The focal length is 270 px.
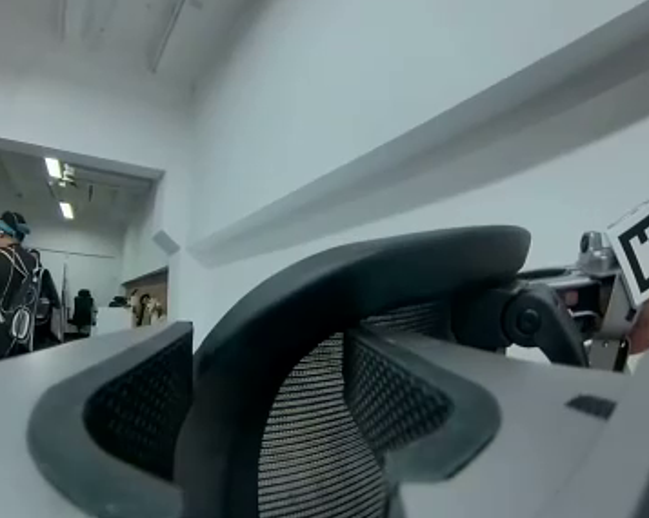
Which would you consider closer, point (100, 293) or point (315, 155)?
point (315, 155)

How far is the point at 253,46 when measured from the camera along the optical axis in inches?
50.19

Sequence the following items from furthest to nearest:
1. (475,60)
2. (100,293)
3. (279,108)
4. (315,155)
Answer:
(100,293) > (279,108) > (315,155) > (475,60)

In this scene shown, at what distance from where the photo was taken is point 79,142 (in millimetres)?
1431

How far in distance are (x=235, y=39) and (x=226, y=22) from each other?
0.238m

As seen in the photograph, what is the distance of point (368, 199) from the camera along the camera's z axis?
3.019 ft

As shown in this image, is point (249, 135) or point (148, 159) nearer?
point (249, 135)

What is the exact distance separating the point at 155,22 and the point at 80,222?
5.008m

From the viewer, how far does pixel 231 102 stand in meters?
1.420

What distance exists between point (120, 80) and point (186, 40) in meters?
0.718

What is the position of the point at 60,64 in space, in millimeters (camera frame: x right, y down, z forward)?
(-2173, -1534, 1249)

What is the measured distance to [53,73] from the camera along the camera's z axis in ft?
3.995

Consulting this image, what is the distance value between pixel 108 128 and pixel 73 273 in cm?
489.5

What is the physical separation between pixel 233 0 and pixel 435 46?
69.50 inches

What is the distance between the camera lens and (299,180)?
3.063 ft

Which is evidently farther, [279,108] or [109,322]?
[109,322]

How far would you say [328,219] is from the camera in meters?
1.055

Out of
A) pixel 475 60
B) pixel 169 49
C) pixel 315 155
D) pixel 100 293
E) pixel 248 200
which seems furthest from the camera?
pixel 100 293

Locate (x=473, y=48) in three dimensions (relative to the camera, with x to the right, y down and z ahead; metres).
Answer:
(0.370, -0.458, 0.493)

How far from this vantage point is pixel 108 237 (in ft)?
15.994

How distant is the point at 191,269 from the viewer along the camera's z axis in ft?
6.116

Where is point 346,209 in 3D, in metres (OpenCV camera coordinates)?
(0.081, -0.175, 0.990)

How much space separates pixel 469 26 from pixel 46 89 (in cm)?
273.7
